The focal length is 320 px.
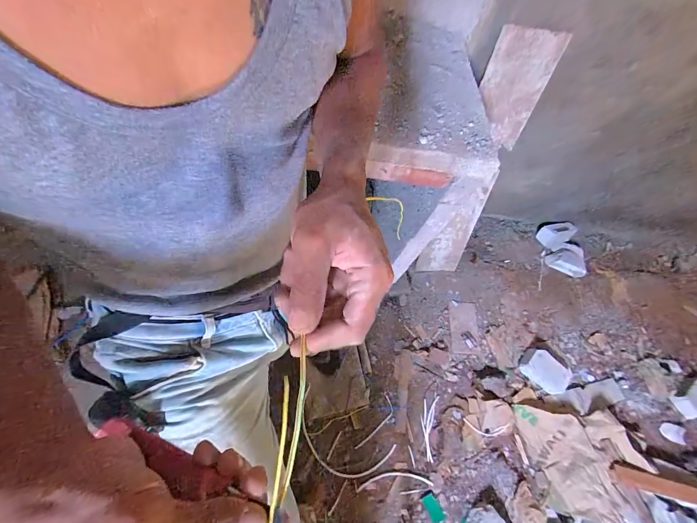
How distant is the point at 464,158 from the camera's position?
72.3cm

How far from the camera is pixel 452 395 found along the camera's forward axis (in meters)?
1.39

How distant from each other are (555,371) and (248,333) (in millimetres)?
1531

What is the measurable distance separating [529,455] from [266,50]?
165.7cm

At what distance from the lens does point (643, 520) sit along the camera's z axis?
119.6 cm

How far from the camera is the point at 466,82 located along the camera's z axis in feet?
2.71

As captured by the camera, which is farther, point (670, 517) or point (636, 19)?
point (670, 517)

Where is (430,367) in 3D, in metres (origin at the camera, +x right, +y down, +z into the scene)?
(0.374, 0.480, 1.448)

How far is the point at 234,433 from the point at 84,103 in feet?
1.30

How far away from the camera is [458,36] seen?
0.86 m

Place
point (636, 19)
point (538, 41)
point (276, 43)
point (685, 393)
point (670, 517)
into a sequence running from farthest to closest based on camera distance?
point (685, 393) > point (670, 517) > point (636, 19) > point (538, 41) > point (276, 43)

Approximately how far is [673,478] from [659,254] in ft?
4.32

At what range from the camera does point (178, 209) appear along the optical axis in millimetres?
266

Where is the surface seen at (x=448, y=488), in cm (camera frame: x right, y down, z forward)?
(38.5, 87.1, 122.1)

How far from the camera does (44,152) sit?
16.9 centimetres

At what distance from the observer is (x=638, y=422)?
4.886 feet

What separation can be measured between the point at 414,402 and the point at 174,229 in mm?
1309

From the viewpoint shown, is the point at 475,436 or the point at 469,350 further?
the point at 469,350

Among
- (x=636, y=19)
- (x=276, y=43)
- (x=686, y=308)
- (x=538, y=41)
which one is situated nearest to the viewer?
(x=276, y=43)

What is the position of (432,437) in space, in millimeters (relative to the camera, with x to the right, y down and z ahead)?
(342, 716, 1297)

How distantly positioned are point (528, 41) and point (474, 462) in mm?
1482

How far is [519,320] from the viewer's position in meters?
1.62

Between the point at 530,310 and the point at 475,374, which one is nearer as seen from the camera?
the point at 475,374
